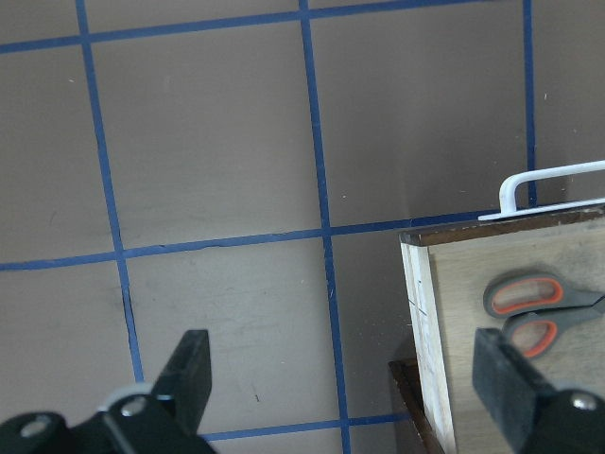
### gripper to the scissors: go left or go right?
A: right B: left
A: right

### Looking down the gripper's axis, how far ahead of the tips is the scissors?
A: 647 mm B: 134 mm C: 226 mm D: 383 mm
C: 226 mm

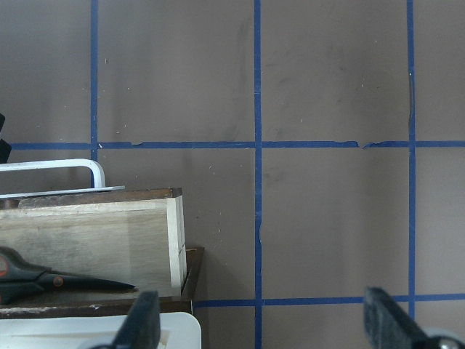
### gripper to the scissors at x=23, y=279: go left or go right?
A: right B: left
B: left

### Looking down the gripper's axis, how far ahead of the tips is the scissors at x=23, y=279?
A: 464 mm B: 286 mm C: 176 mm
C: 176 mm

